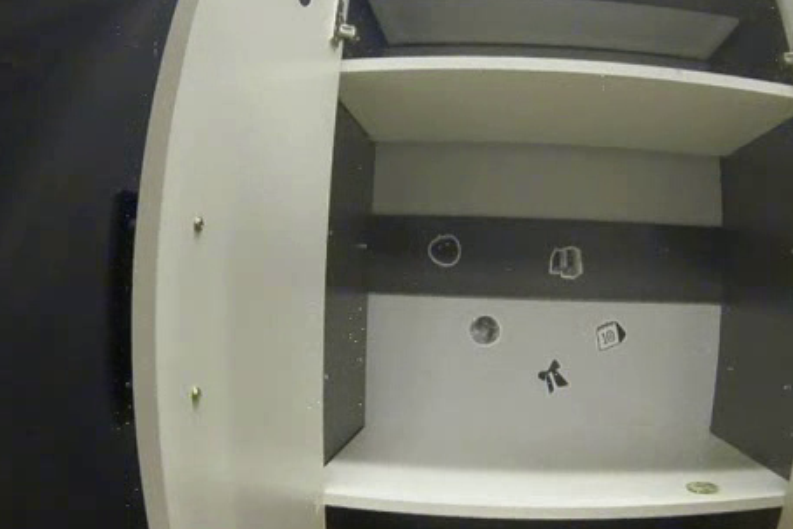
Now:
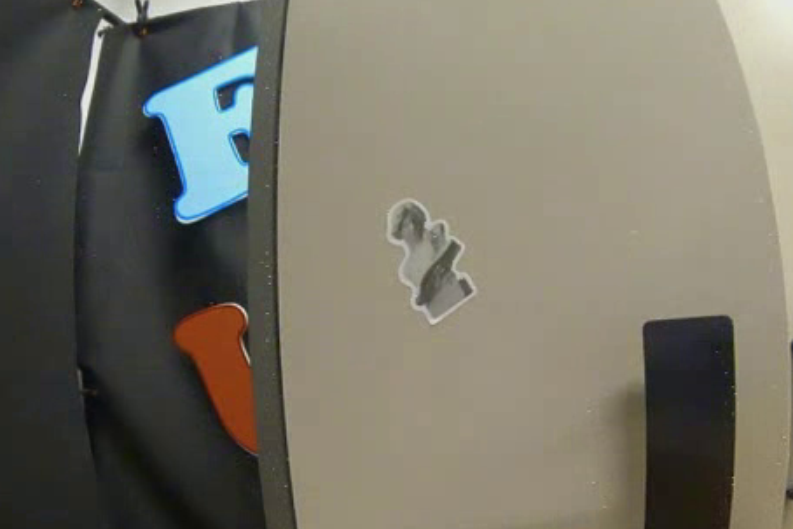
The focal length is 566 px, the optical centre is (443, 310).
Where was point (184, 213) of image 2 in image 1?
hidden
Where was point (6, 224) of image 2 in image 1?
[106, 161]
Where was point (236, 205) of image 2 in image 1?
hidden
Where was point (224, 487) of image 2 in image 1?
hidden
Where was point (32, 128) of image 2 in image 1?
[131, 84]
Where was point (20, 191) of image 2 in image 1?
[119, 135]
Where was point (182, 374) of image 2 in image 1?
hidden
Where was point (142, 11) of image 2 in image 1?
out of view
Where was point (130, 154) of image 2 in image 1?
hidden
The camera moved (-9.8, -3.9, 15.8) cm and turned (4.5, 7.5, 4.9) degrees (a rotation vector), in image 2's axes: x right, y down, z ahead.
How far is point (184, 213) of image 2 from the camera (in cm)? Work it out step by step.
Same point in image 1: hidden, so can't triangulate
Depth by eye ≈ 91.6 cm
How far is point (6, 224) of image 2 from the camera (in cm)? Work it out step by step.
Same point in image 1: (106, 161)
Lens distortion: too large to triangulate
Depth by eye ≈ 64.9 cm
